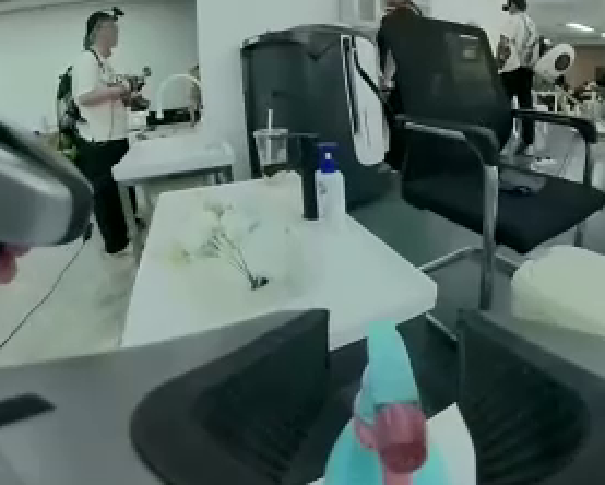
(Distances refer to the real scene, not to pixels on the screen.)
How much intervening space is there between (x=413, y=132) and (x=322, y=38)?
976mm

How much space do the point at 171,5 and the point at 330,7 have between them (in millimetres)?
2769

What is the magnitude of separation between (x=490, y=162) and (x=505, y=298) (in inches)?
25.64

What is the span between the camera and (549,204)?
0.688 metres

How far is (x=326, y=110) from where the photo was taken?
1632mm

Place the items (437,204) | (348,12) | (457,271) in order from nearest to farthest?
1. (437,204)
2. (457,271)
3. (348,12)

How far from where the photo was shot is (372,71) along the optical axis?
5.575 ft

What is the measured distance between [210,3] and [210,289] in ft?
6.197

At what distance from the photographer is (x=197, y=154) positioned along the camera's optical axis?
134.4 cm

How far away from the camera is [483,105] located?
90.6 cm

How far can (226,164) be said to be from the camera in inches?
52.40

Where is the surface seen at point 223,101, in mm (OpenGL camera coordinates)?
(-508, 825, -1918)

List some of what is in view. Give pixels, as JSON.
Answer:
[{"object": "bottle", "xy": [383, 479]}]

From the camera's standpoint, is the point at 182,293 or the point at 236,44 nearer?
the point at 182,293

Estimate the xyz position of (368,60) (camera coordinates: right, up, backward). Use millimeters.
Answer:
(339, 1029, -1657)

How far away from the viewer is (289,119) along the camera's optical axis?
5.439ft

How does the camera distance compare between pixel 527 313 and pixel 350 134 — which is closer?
pixel 527 313

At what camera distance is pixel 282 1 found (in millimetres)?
2015
